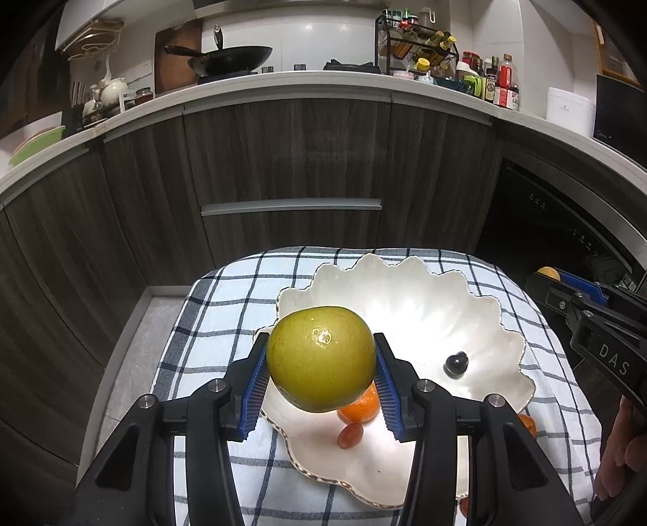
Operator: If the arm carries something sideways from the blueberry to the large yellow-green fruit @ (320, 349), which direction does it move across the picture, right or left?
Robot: left
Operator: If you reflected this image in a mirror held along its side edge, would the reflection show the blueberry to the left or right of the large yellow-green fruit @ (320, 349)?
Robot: left
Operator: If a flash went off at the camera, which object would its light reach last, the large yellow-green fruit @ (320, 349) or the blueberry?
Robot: the blueberry
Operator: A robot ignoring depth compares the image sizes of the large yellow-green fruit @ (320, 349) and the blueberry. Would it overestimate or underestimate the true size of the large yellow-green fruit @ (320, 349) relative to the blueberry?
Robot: overestimate
